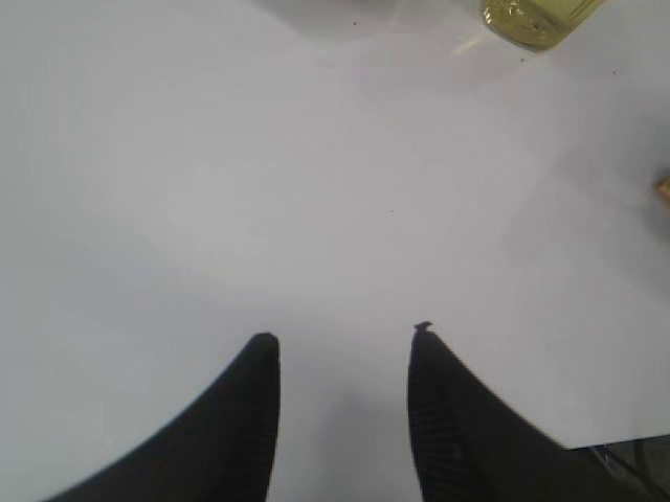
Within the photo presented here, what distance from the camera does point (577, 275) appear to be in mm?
338

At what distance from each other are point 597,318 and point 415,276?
0.401 ft

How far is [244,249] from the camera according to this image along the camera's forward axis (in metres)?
0.318

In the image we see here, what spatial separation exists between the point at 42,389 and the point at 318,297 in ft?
0.548

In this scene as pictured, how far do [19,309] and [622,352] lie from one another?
372mm

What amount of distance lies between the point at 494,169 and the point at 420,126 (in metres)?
0.057

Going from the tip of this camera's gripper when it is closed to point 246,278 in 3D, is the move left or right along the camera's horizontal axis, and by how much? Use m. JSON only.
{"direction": "left", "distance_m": 0.057}

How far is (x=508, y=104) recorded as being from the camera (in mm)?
345

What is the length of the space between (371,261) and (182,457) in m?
0.258

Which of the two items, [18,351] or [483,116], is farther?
[483,116]

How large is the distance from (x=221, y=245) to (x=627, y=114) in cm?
28.4

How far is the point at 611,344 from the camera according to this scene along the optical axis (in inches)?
13.21

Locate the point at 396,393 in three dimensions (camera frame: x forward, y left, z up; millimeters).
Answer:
(318, -37, -99)

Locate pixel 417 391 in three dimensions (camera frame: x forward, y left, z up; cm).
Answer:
(10.8, -1.7, -3.3)

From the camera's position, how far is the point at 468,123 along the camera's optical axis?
1.118 ft

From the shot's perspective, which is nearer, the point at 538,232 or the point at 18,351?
the point at 18,351

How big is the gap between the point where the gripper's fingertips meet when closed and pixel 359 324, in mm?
202

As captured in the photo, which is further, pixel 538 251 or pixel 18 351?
pixel 538 251

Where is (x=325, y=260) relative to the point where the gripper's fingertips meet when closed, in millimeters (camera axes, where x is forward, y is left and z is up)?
(202, 9, 15)

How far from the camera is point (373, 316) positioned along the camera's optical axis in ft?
1.056

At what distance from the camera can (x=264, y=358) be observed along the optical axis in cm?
10.3

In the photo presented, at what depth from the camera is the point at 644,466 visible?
0.331m

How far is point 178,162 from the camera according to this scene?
31.9 centimetres

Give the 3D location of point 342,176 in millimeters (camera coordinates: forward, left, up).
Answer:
(329, -5, 37)

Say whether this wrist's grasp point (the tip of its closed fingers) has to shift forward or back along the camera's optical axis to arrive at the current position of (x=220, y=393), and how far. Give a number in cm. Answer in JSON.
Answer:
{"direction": "back", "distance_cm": 3.1}
